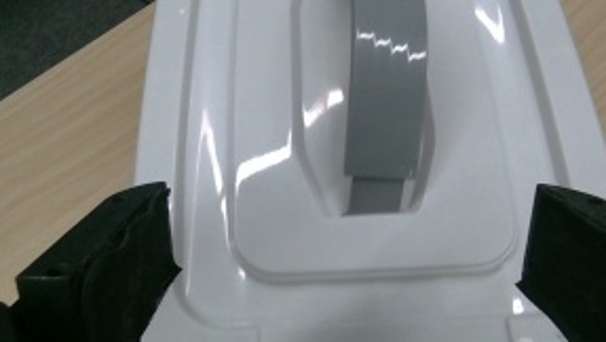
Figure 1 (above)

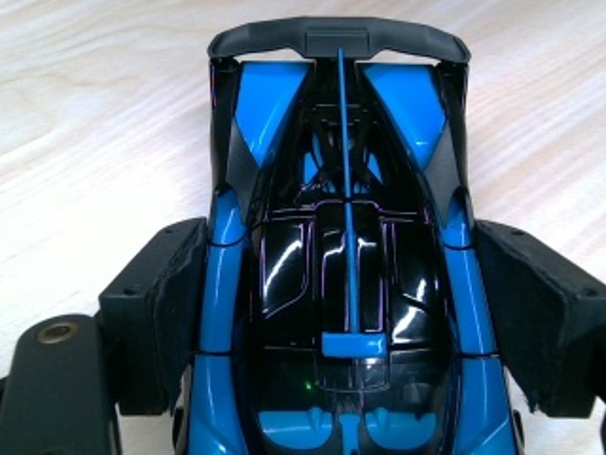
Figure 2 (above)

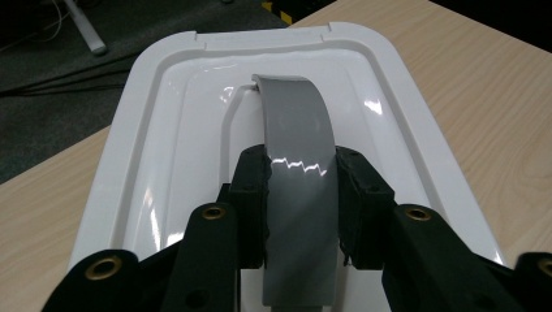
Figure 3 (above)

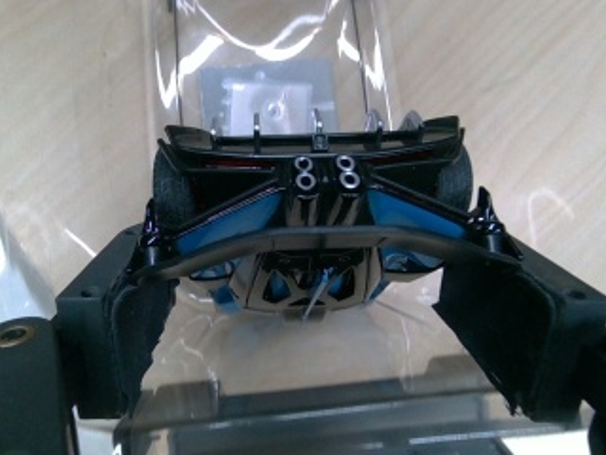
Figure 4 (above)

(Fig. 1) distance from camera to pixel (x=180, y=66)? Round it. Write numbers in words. Eighteen centimetres.
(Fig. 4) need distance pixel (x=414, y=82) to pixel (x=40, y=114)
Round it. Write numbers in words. Twenty centimetres.
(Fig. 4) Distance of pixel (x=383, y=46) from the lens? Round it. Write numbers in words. Twenty-three centimetres.
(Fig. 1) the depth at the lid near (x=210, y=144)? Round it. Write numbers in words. Eighteen centimetres.
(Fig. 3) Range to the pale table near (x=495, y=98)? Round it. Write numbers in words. Thirty-four centimetres.
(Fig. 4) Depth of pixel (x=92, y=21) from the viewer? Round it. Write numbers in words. Twenty-one centimetres.
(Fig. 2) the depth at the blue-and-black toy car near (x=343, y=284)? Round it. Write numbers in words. Eight centimetres.
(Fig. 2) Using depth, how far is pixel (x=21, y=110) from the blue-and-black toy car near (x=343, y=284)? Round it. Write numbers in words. Thirteen centimetres.
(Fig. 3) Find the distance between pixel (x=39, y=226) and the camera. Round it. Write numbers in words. Twenty-six centimetres.
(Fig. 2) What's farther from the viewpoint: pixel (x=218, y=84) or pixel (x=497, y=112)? Pixel (x=497, y=112).
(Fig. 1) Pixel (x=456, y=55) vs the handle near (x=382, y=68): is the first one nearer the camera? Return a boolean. False
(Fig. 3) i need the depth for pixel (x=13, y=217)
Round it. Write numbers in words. Twenty-six centimetres.
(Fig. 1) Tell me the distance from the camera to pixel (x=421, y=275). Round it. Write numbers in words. Sixteen centimetres.
